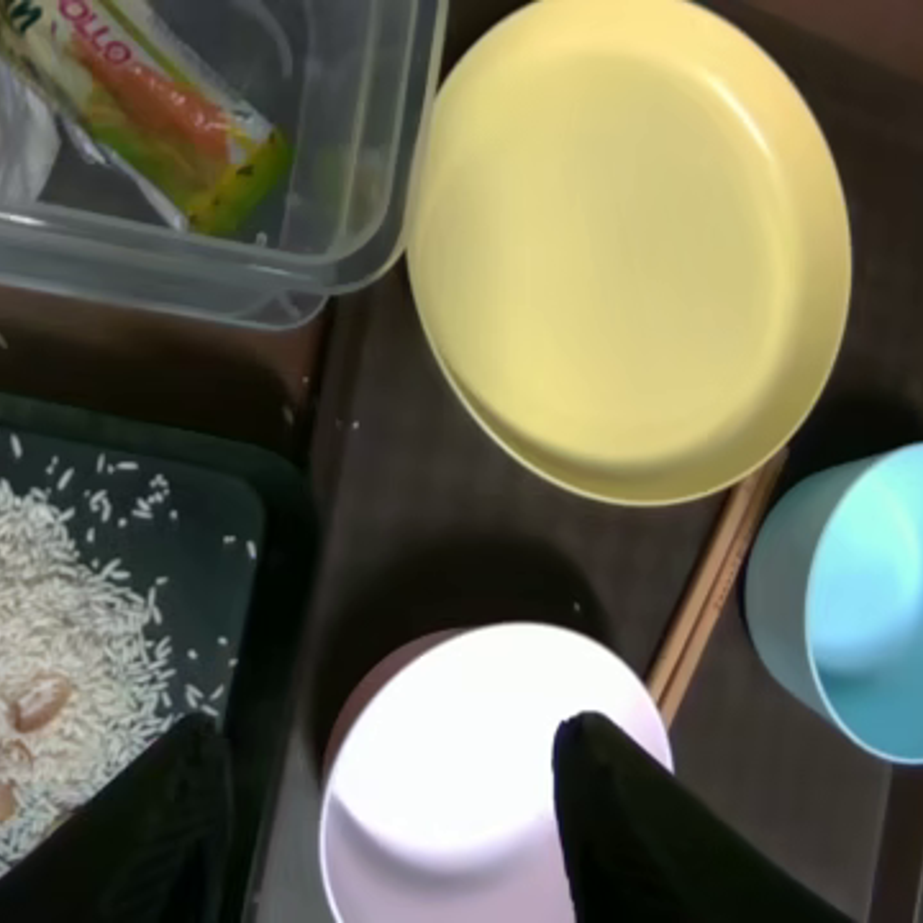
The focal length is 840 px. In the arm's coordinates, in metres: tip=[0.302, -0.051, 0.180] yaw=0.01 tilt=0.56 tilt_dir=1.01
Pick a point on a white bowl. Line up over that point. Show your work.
White bowl: pixel (439, 844)
Going straight down, the gripper lands at: (197, 570)
Gap right in the image: about 0.086 m
Gap up in the image: about -0.100 m
Image right, in the arm's axes = (cos(yaw), sin(yaw)) = (cos(0.01), sin(0.01)) = (1.000, 0.010)
Image up, in the arm's axes = (-sin(yaw), cos(yaw)) = (-0.010, 1.000)
Move = gap right * image right + gap up * image up = 0.086 * (1.000, 0.010) + (-0.100) * (-0.010, 1.000) = (0.087, -0.099) m
New position = tip + move = (0.302, -0.051) + (0.087, -0.099) = (0.389, -0.150) m
Distance to move = sqrt(0.087^2 + (-0.099)^2) = 0.132 m
Lined up before moving (within 0.02 m)? 0.132 >= 0.02, so no
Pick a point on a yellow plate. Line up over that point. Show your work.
Yellow plate: pixel (631, 252)
Going straight down, the gripper lands at: (197, 570)
Gap right in the image: about 0.160 m
Gap up in the image: about 0.117 m
Image right, in the arm's axes = (cos(yaw), sin(yaw)) = (cos(0.01), sin(0.01)) = (1.000, 0.010)
Image up, in the arm's axes = (-sin(yaw), cos(yaw)) = (-0.010, 1.000)
Move = gap right * image right + gap up * image up = 0.160 * (1.000, 0.010) + 0.117 * (-0.010, 1.000) = (0.159, 0.119) m
New position = tip + move = (0.302, -0.051) + (0.159, 0.119) = (0.461, 0.068) m
Distance to move = sqrt(0.159^2 + 0.119^2) = 0.199 m
Lined up before moving (within 0.02 m)? 0.199 >= 0.02, so no
